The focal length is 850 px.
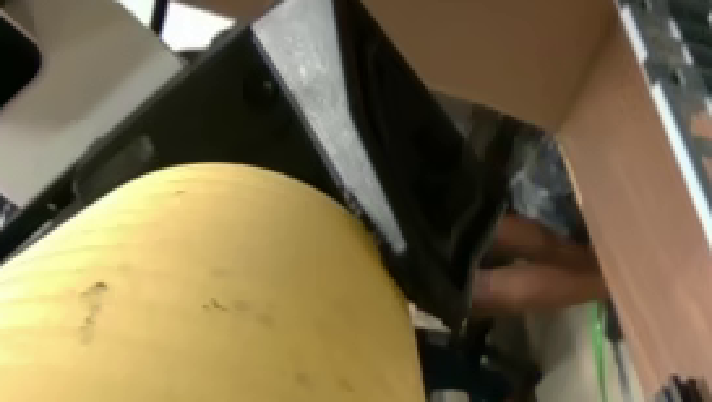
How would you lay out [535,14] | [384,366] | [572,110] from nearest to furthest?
[384,366] < [535,14] < [572,110]

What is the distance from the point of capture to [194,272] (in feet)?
0.333

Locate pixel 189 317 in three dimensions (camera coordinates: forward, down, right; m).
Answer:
(0.092, 0.013, -0.017)

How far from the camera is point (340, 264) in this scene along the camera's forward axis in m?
0.122

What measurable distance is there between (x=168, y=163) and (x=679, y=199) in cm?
54.6

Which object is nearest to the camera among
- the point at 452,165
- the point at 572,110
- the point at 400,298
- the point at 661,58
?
the point at 400,298

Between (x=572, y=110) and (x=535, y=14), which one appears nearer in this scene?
(x=535, y=14)

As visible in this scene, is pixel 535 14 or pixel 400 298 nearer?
pixel 400 298

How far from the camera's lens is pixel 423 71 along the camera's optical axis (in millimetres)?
839

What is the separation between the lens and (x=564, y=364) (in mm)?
2274

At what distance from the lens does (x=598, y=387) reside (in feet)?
6.792

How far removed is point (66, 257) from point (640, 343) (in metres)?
0.620

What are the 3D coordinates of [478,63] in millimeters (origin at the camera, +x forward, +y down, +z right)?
(835, -134, 123)

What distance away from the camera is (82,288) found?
9.4 cm

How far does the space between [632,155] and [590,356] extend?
1.526m

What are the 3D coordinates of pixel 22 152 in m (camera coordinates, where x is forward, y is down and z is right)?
(0.249, -0.013, -0.092)

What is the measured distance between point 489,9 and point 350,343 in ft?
2.401

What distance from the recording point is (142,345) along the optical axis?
0.278ft

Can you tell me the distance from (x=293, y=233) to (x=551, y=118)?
0.790 metres

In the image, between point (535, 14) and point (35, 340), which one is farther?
point (535, 14)

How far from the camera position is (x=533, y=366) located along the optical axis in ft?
8.139

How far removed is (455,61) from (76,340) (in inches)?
30.47

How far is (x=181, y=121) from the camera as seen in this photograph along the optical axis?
0.596 feet
